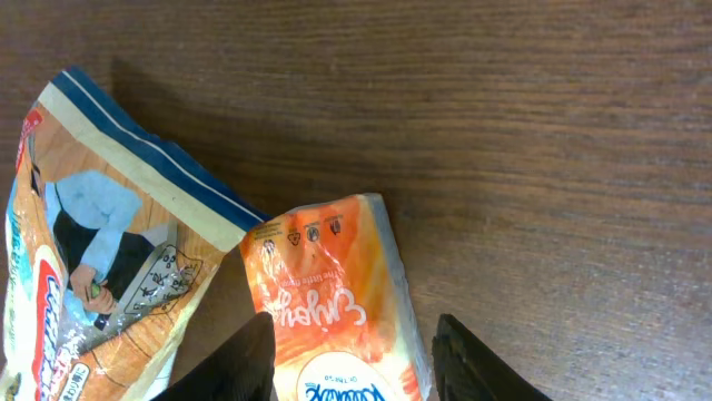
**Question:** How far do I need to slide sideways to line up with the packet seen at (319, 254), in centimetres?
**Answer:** Left by 1.1 cm.

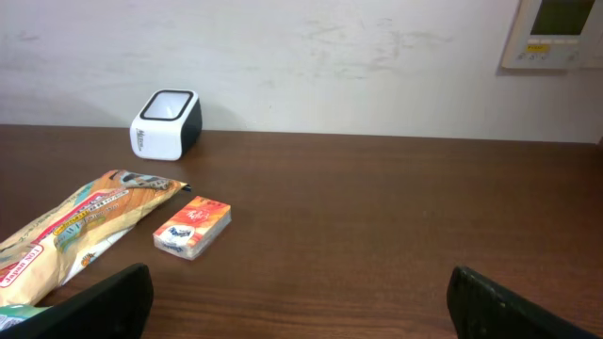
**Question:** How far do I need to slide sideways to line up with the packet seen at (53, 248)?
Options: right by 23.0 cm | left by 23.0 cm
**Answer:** left by 23.0 cm

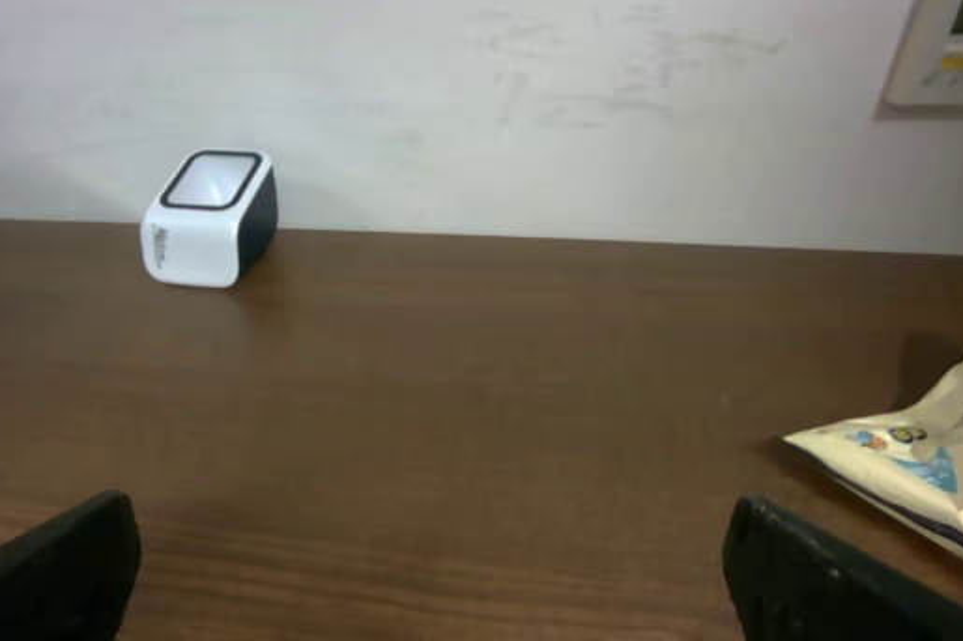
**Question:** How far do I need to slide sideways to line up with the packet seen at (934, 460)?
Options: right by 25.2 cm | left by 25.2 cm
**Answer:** right by 25.2 cm

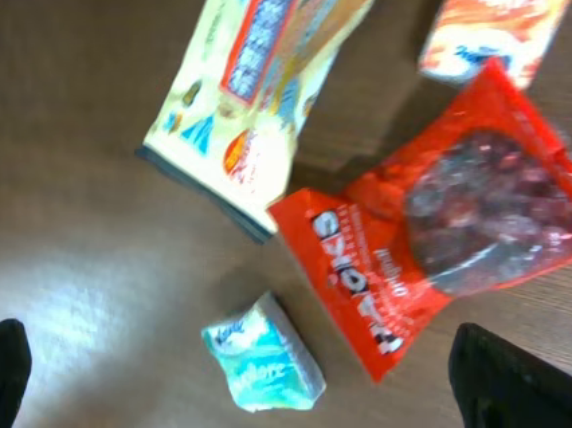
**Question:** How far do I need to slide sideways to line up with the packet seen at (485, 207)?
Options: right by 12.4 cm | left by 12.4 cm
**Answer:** right by 12.4 cm

